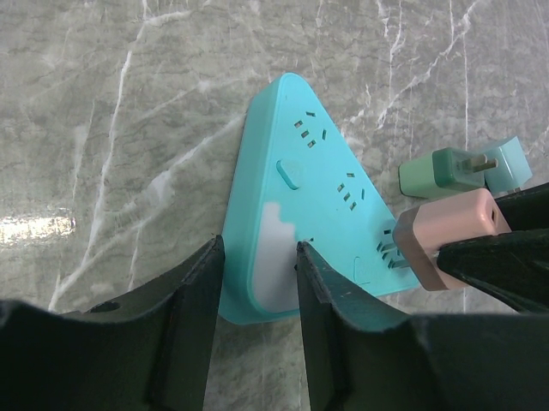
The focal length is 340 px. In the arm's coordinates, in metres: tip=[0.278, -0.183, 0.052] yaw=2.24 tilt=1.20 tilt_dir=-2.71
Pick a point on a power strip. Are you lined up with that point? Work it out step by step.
Power strip: at (302, 187)
Spot straight below the gripper: (260, 247)
Gap right in the image: about 0.023 m
Gap up in the image: about 0.031 m
Image right, in the arm's axes = (cos(yaw), sin(yaw)) = (cos(2.24), sin(2.24)) = (-0.620, 0.784)
Image up, in the arm's axes = (-sin(yaw), cos(yaw)) = (-0.784, -0.620)
Move = gap right * image right + gap up * image up = 0.023 * (-0.620, 0.784) + 0.031 * (-0.784, -0.620) = (-0.039, -0.001) m
Target = tip + move = (0.278, -0.183) + (-0.039, -0.001) = (0.239, -0.184) m
Distance to move = sqrt((-0.039)^2 + (-0.001)^2) = 0.039 m
Lined up (within 0.02 m)? 0.039 >= 0.02, so no
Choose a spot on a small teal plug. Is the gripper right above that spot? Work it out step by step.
Small teal plug: at (511, 173)
Spot straight below the gripper: (260, 247)
Gap right in the image: about 0.260 m
Gap up in the image: about 0.087 m
Image right, in the arm's axes = (cos(yaw), sin(yaw)) = (cos(2.24), sin(2.24)) = (-0.620, 0.784)
Image up, in the arm's axes = (-sin(yaw), cos(yaw)) = (-0.784, -0.620)
Move = gap right * image right + gap up * image up = 0.260 * (-0.620, 0.784) + 0.087 * (-0.784, -0.620) = (-0.229, 0.150) m
Target = tip + move = (0.278, -0.183) + (-0.229, 0.150) = (0.049, -0.033) m
Distance to move = sqrt((-0.229)^2 + 0.150^2) = 0.274 m
Lined up (within 0.02 m)? 0.274 >= 0.02, so no
